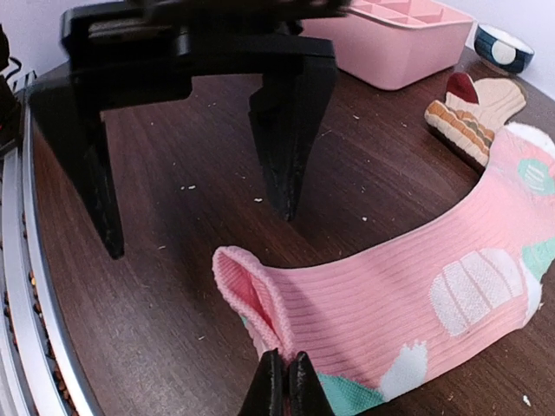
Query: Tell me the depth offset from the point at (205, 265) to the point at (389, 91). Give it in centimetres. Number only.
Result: 12.8
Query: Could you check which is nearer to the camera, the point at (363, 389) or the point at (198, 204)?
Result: point at (363, 389)
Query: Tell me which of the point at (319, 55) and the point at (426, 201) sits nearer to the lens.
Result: point at (319, 55)
